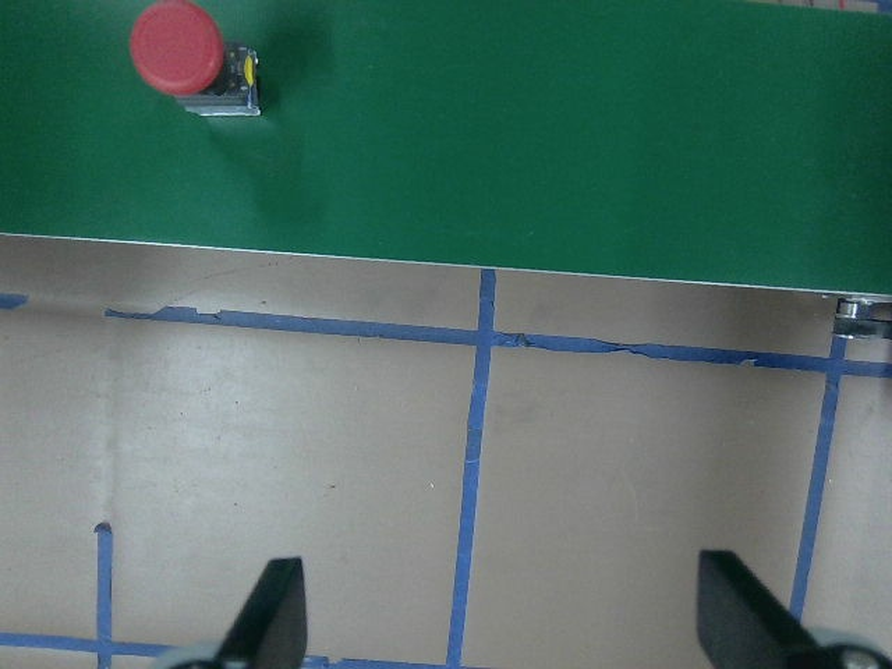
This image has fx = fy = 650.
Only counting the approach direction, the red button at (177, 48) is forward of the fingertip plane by six inches.
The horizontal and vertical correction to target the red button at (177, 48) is five inches to the left and seven inches up.
